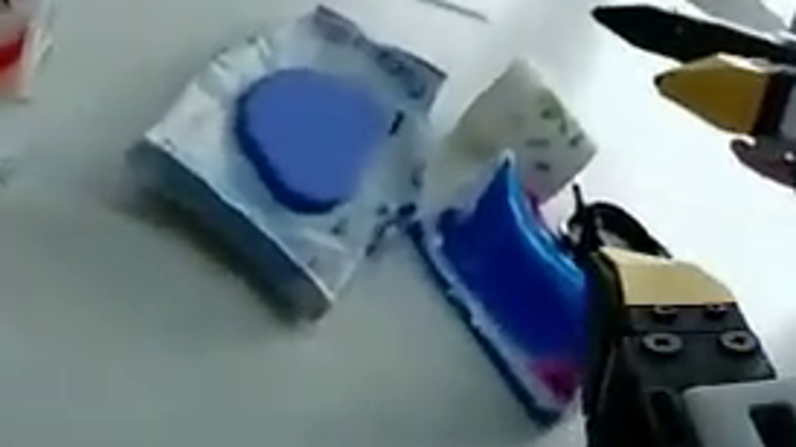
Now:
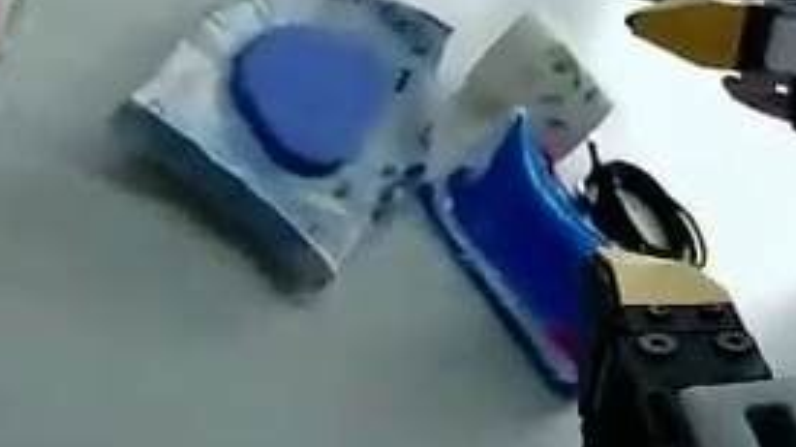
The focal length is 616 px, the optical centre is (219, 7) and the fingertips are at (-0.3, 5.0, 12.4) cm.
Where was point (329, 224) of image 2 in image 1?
[327, 259]
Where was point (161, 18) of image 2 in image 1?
[170, 56]
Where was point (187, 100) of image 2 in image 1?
[196, 139]
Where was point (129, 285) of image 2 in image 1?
[140, 312]
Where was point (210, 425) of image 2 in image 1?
[213, 444]
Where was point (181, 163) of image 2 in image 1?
[192, 200]
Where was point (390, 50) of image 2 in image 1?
[386, 94]
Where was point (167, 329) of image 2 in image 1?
[174, 354]
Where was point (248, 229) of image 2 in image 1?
[251, 262]
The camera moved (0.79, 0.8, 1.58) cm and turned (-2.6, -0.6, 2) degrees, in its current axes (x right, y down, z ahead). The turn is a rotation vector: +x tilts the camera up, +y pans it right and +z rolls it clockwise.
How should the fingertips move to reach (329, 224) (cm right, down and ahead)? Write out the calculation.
Match in image 1: (327, 259)
Lens distortion: too large to triangulate
Estimated depth ≈ 23.1 cm
Right of the camera ≈ 4.4 cm
Down from the camera ≈ 8.6 cm
From the fingertips = (right, down, depth) − fingertips = (4.4, 8.6, 23.1) − (-0.3, 5.0, 12.4) = (4.7, 3.6, 10.7) cm
Is that point where the fingertips would close? no
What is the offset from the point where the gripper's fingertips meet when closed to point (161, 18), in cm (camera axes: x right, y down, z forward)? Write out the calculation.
Match in image 1: (170, 56)
Lens distortion: small
Without the rotation = (170, 56) rotated by (2.6, 0.6, -2) degrees = (178, 29)
Parallax in x = 178 − 161 = 17 px
Pixels from centre = 178 − 219 = -41 px
Depth = (focal length × move right − pixels from centre × move ahead) ÷ parallax = (616 × 0.79 − (-41) × 1.58) ÷ 17 = (486.64 − (-64.78)) ÷ 17 = 551.42 ÷ 17 = 32.4 cm
Right of the camera = (x − centre x) × depth ÷ focal length = (161 − 219) × 32.4 ÷ 616 = -3.1 cm
Down from the camera = (y − centre y) × depth ÷ focal length = (18 − 7) × 32.4 ÷ 616 = 0.6 cm
From the fingertips = (right, down, depth) − fingertips = (-3.1, 0.6, 32.4) − (-0.3, 5.0, 12.4) = (-2.8, -4.4, 20.0) cm
Is that point where the fingertips would close? no
